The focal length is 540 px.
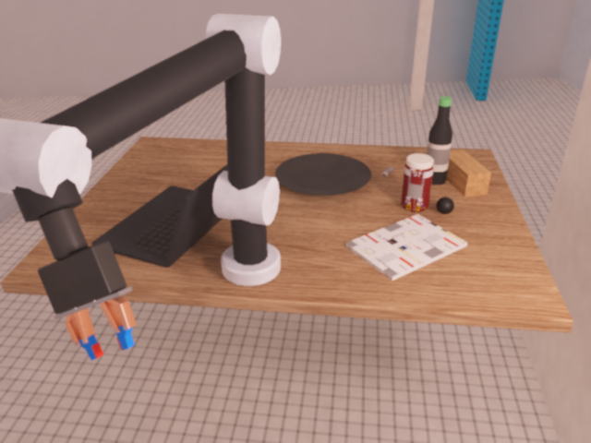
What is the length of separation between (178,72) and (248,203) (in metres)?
0.289

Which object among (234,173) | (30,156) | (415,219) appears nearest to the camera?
(30,156)

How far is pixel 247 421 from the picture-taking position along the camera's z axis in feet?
5.380

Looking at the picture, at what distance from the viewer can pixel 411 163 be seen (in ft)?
4.135

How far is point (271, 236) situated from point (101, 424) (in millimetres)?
892

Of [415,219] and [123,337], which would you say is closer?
[123,337]

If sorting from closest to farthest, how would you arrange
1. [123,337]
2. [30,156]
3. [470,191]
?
1. [30,156]
2. [123,337]
3. [470,191]

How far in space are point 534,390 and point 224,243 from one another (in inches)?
46.25

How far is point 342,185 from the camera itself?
1437mm

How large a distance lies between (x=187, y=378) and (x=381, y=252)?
3.126 ft

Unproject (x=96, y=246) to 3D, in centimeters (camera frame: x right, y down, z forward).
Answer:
(-23.9, 3.1, 64.4)

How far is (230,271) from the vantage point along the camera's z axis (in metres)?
1.068

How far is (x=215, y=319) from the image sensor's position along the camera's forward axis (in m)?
2.038

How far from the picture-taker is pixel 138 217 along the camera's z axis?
1.291 m

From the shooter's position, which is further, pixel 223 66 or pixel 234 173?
pixel 234 173

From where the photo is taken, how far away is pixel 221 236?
1.234 m

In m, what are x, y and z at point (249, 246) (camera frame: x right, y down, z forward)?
(-0.090, 0.050, 1.053)

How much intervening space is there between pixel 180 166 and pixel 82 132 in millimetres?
890

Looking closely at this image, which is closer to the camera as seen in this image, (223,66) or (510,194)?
(223,66)

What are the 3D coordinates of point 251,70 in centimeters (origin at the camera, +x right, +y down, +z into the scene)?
(-7.4, -25.4, 90.3)

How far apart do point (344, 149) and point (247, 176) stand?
0.727 meters

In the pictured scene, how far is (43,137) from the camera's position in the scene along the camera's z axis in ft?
2.029

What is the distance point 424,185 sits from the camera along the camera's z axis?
1275mm
